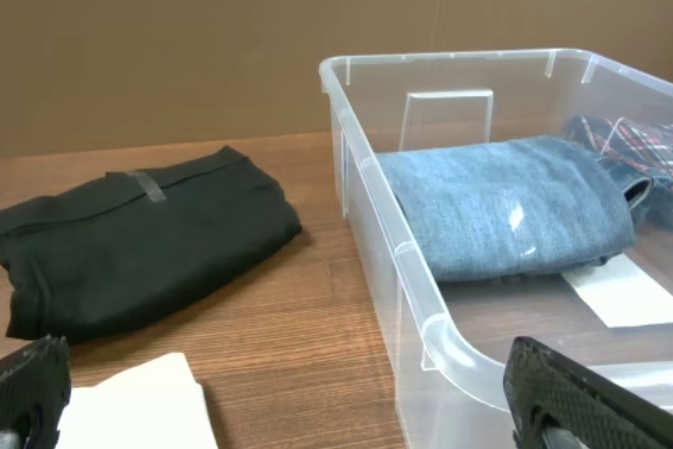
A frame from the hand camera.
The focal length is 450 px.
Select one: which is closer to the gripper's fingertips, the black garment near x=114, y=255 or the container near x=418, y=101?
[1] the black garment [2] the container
[1]
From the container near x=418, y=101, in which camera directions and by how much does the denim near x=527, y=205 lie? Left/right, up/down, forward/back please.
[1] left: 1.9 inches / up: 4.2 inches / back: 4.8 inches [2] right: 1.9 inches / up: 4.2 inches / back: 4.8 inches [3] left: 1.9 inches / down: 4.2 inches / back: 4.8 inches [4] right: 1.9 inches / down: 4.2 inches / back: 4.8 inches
[4]
